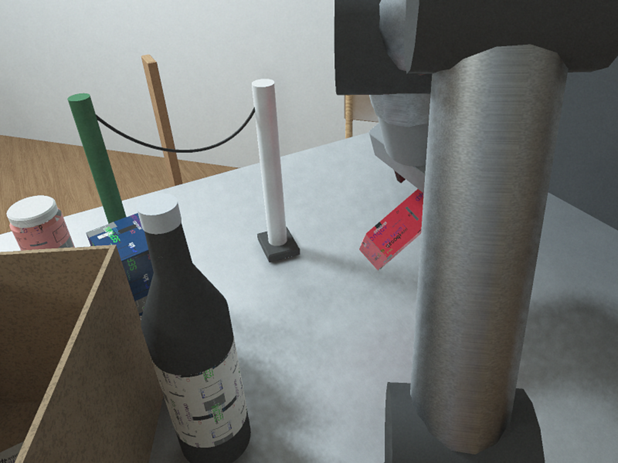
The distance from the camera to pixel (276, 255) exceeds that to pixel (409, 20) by 0.498m.
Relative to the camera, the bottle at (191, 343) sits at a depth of 0.421m.
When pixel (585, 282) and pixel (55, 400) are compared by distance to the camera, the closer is pixel (55, 400).
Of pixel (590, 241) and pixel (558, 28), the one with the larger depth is pixel (590, 241).
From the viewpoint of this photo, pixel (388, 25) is 0.345m away.
